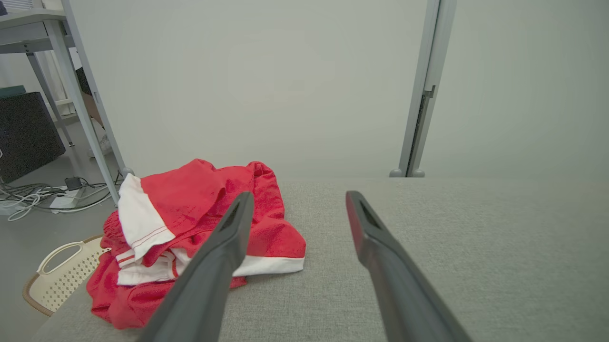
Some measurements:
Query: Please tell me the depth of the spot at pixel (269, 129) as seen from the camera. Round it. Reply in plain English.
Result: Along the camera's viewing axis, the spot at pixel (269, 129) is 74 centimeters out.
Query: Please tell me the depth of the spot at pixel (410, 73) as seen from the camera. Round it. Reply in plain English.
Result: Along the camera's viewing axis, the spot at pixel (410, 73) is 65 centimeters out.
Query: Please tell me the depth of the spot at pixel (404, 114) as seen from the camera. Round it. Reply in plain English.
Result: Along the camera's viewing axis, the spot at pixel (404, 114) is 70 centimeters out.
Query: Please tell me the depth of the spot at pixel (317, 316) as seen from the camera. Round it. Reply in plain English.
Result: Along the camera's viewing axis, the spot at pixel (317, 316) is 21 centimeters out.
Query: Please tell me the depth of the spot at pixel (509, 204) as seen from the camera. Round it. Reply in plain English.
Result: Along the camera's viewing axis, the spot at pixel (509, 204) is 35 centimeters out.
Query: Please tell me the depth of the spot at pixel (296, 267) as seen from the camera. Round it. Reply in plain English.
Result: Along the camera's viewing axis, the spot at pixel (296, 267) is 25 centimeters out.
